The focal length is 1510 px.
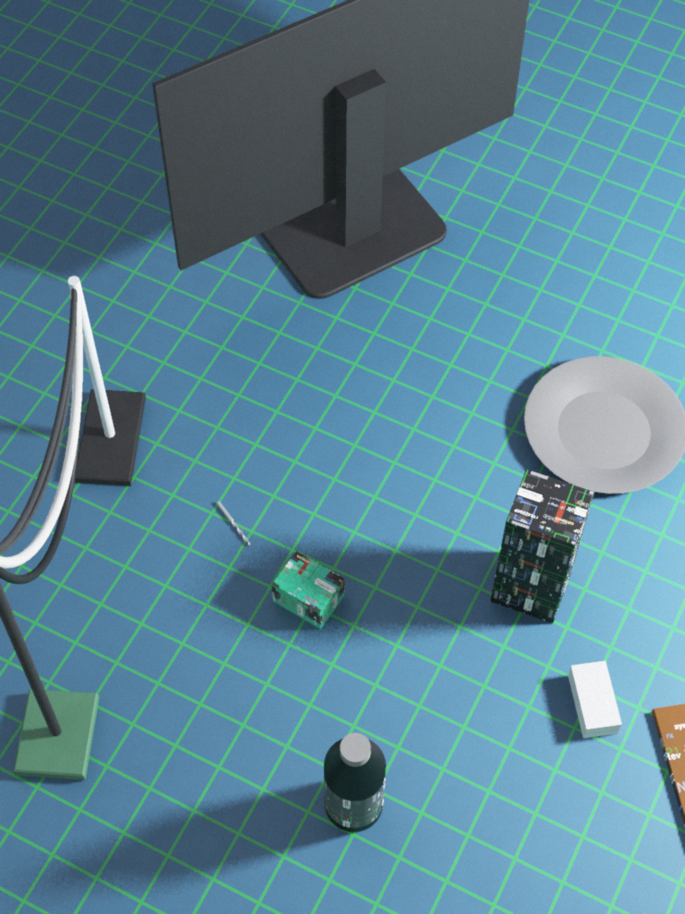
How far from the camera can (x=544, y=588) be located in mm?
1676

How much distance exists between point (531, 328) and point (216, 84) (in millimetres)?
533

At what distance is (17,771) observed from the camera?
162.8 cm

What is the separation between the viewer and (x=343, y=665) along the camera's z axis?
1.709 meters

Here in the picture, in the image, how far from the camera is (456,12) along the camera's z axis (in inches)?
71.47

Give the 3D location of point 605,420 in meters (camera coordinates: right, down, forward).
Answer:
(0.326, -0.045, 1.878)

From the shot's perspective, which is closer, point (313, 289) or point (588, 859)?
point (588, 859)

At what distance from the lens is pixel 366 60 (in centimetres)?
179.2

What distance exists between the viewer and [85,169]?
2098 millimetres

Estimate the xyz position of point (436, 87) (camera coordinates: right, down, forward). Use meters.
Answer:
(0.118, -0.465, 1.905)

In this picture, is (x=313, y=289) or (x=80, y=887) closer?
(x=80, y=887)

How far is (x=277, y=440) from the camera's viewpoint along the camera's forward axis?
1.866 metres

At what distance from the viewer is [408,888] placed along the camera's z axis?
1.577m

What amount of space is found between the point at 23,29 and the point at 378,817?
1299mm

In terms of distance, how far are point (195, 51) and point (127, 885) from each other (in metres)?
1.222

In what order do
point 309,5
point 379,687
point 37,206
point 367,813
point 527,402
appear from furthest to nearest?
point 309,5 > point 37,206 > point 527,402 > point 379,687 > point 367,813

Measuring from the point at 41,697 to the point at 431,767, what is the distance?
0.425 meters

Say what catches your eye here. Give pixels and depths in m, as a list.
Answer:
- plate (606, 425): 1.875 m
